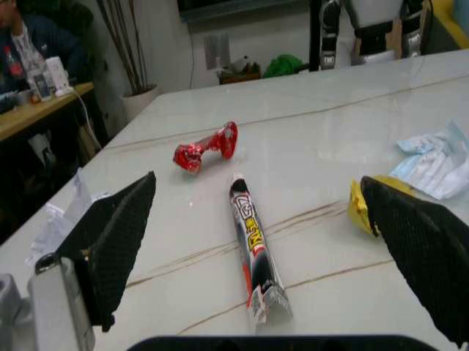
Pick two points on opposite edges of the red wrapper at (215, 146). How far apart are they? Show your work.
Real size: about 11.8 cm
Edges: (177, 164), (237, 136)
Size in the image = sqrt((237 - 177)^2 + (164 - 136)^2) = 66 px
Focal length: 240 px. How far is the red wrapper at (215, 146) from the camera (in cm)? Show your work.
Distance from the camera = focal length * real size / size in the image = 240 * 11.8 / 66 = 42.9 cm
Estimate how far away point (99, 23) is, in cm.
244.1
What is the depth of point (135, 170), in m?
0.503
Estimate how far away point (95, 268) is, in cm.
6.9
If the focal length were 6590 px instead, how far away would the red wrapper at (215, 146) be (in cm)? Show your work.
Distance from the camera = focal length * real size / size in the image = 6590 * 11.8 / 66 = 1178.2 cm
